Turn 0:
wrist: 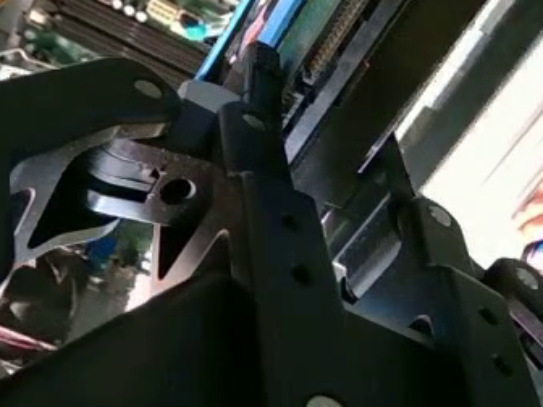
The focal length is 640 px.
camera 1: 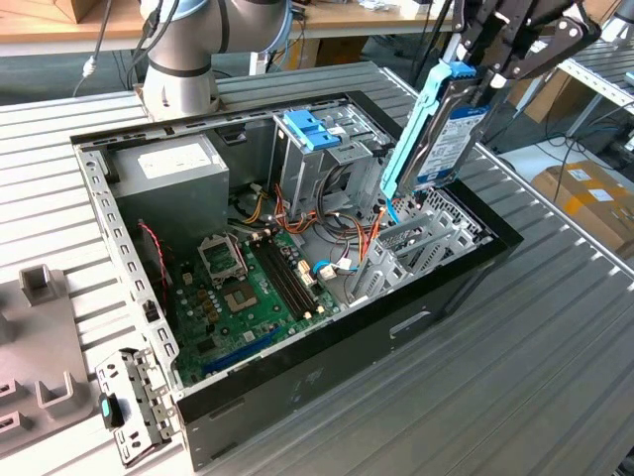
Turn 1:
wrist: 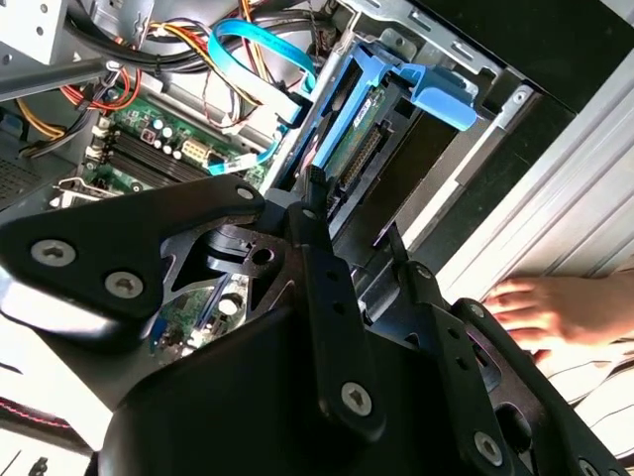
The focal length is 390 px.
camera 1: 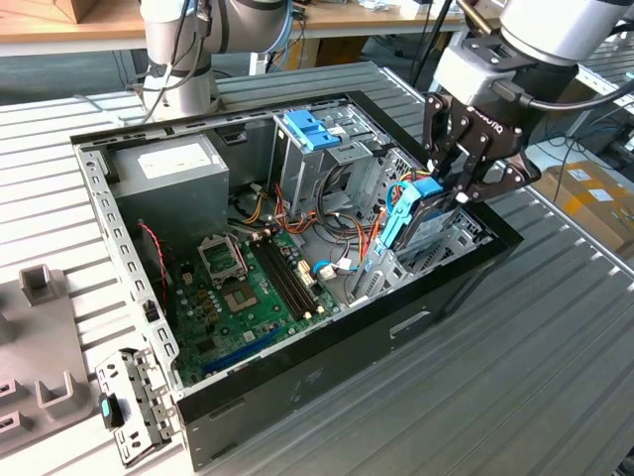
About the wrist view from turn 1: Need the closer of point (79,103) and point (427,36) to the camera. Point (427,36)
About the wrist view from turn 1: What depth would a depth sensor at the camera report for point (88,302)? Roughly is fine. 6 cm
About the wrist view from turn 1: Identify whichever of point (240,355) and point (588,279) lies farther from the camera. Point (588,279)
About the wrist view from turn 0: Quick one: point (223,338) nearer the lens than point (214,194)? Yes
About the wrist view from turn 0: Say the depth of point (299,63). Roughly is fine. 14 cm
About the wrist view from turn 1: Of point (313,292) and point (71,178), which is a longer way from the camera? Point (71,178)
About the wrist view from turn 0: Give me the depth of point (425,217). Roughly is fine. 13 cm
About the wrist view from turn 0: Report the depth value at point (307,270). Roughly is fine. 9 cm
